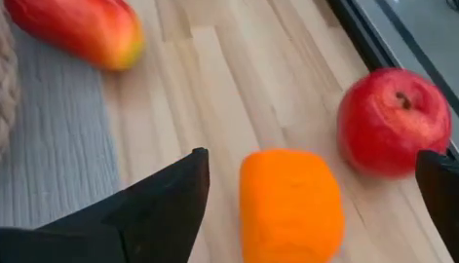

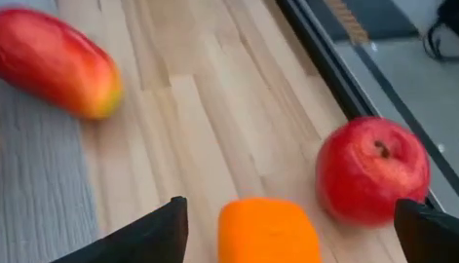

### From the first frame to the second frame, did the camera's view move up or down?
Up.

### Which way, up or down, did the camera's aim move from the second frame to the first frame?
Down.

